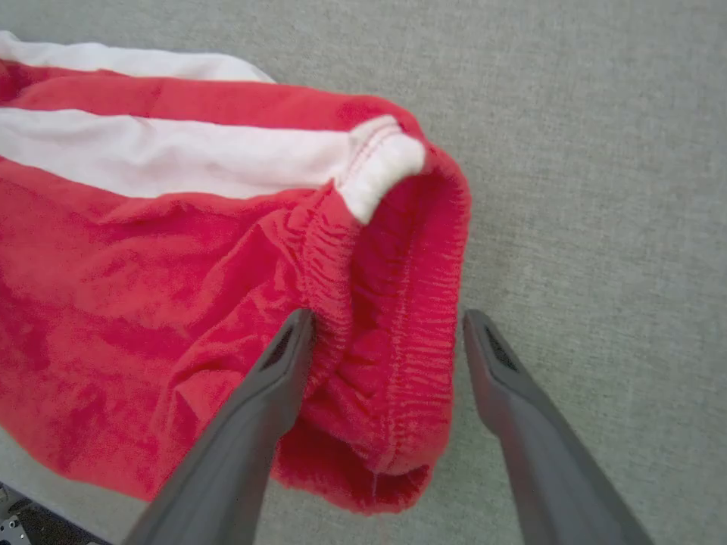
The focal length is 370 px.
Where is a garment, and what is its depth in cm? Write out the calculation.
Pixel: (160, 197)
Opposite edges: (127, 493), (209, 54)
Apparent size = sqrt((209 - 127)^2 + (493 - 54)^2) = 447 px
True size: about 16.9 cm
Distance = focal length * true size / apparent size = 370 * 16.9 / 447 = 14.0 cm
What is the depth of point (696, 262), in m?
0.12
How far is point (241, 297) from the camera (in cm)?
12.7
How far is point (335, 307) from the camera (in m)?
0.11
